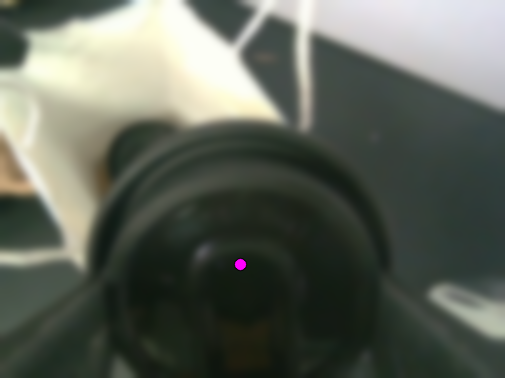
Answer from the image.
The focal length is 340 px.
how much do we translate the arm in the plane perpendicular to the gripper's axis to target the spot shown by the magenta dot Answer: Left 0.1 centimetres / up 1.1 centimetres
